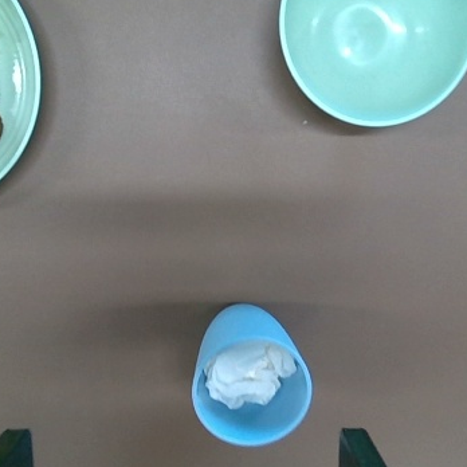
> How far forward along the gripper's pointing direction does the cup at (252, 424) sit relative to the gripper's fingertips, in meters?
roughly 0.202 m
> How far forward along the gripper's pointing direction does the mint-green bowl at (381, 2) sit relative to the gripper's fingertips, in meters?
roughly 0.230 m
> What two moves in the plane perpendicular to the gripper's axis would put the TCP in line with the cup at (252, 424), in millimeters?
right by 33 mm, down by 86 mm
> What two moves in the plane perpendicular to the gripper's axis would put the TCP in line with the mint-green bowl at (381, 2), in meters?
right by 0.127 m, up by 0.218 m
